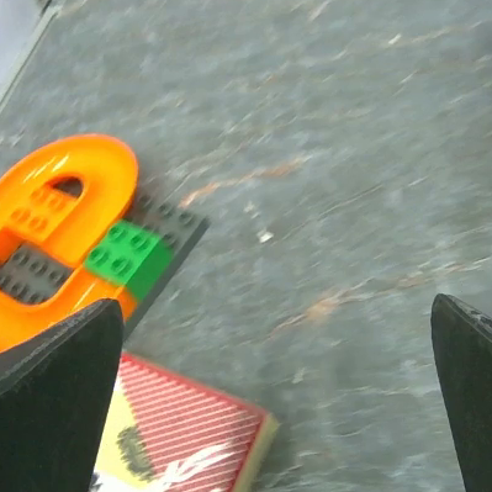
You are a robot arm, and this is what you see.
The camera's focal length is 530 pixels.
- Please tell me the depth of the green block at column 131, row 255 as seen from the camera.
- 274 millimeters
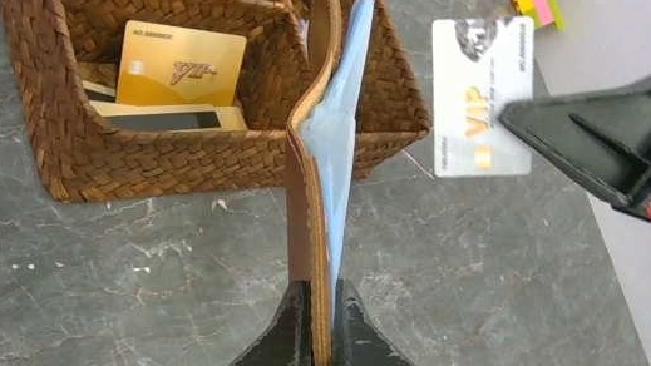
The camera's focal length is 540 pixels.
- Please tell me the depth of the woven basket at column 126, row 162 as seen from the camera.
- 271 millimeters
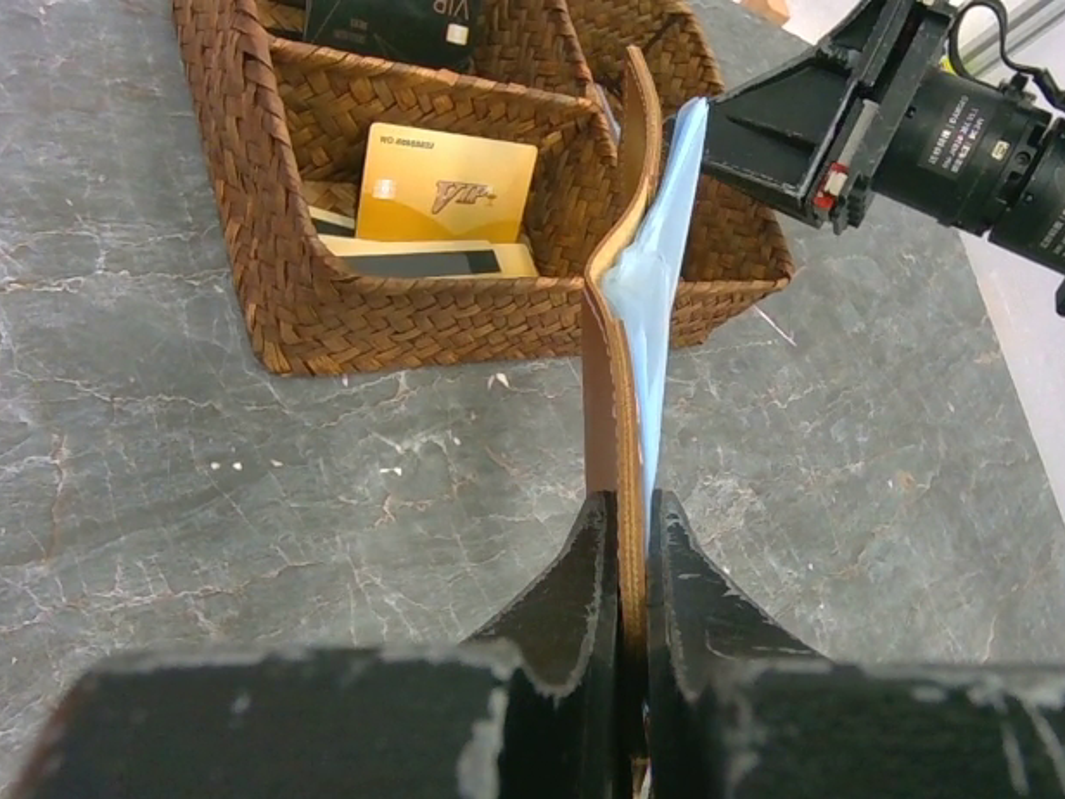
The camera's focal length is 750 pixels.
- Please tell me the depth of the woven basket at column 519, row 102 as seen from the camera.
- 328 millimeters
